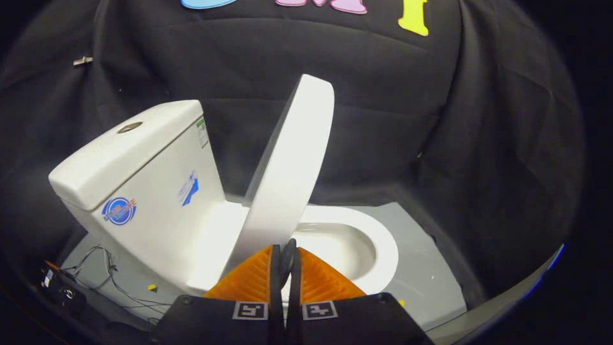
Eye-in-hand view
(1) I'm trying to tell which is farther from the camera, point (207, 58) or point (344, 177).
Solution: Point (344, 177).
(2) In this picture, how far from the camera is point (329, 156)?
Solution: 95.1 centimeters.
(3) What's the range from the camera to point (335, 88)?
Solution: 73.8 centimeters.
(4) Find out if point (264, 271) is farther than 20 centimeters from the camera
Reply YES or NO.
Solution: NO.
